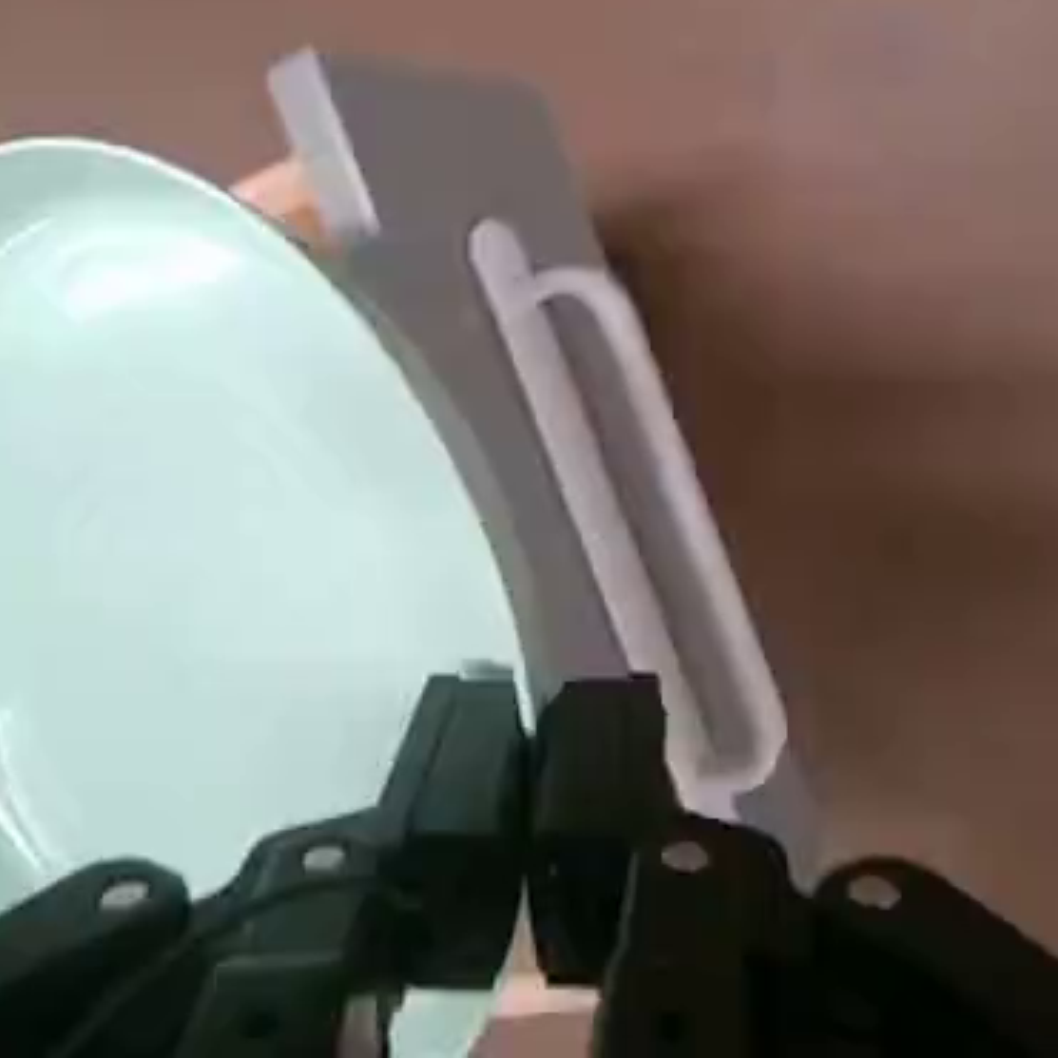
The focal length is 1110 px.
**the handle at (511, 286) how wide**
approximately 38 millimeters

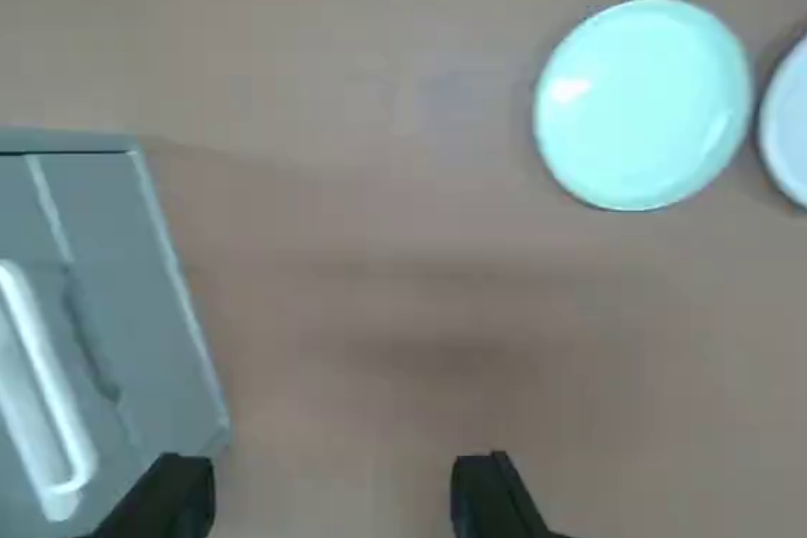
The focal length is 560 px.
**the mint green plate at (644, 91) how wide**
approximately 189 millimeters

